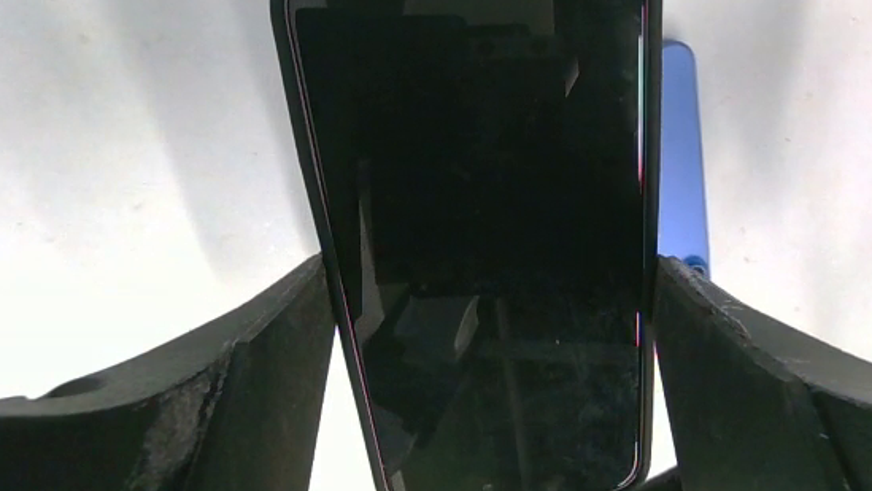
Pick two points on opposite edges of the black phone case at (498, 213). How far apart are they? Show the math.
True size ≈ 7.7 cm
Edges: (317, 232), (662, 197)
Size in pixels = √((662 - 317)² + (232 - 197)²) = 347 px
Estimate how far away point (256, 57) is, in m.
0.19
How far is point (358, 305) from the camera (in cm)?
14.4
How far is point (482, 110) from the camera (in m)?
0.13
